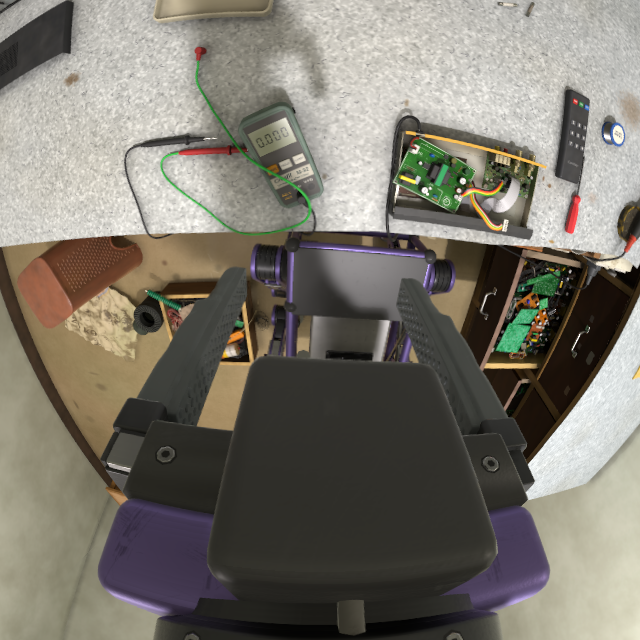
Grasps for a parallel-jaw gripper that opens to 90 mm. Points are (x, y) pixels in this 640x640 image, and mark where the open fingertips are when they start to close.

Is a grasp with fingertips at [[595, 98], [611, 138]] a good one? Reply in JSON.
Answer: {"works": false, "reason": "finger_hits_object"}

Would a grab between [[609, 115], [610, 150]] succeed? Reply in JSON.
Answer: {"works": true}

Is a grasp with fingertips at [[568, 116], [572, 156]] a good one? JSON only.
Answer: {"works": false, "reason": "too_narrow"}

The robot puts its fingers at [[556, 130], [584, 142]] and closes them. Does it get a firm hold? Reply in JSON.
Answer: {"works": true}

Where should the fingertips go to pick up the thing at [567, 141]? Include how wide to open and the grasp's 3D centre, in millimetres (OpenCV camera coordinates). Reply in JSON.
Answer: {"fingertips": [[552, 121], [589, 134]], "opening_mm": 87, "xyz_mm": [389, -297, 322]}

